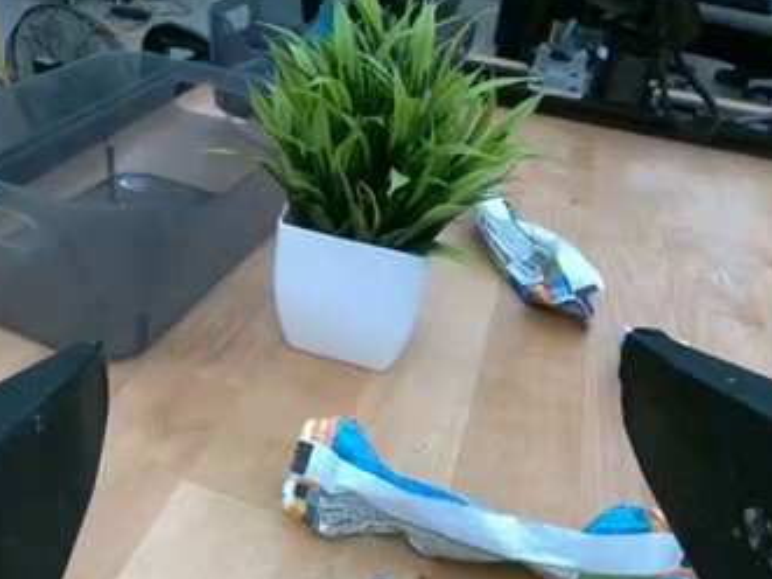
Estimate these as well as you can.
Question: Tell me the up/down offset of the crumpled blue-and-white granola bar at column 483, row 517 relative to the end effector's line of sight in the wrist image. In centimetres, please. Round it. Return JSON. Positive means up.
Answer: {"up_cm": -11}

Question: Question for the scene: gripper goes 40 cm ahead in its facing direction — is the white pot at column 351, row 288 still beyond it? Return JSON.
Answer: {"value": false}

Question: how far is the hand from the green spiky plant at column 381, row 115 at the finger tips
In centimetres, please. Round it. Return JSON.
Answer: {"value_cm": 20}

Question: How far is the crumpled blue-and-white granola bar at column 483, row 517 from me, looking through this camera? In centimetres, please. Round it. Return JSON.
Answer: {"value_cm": 24}

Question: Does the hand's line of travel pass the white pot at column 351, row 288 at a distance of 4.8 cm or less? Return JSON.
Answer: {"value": false}

